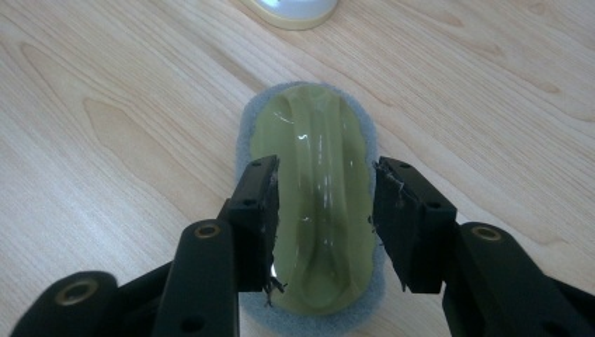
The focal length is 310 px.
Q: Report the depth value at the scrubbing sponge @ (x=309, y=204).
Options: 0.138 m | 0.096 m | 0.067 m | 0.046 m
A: 0.138 m
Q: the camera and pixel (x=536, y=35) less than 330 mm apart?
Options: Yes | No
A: Yes
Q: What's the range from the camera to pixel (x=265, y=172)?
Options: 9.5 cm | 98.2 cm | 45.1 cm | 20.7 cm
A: 9.5 cm
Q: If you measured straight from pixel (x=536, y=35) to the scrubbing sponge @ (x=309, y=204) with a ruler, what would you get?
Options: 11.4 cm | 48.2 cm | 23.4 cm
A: 23.4 cm
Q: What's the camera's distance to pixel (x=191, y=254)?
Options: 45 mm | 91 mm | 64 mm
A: 64 mm
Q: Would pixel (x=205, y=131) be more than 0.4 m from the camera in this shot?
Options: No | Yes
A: No
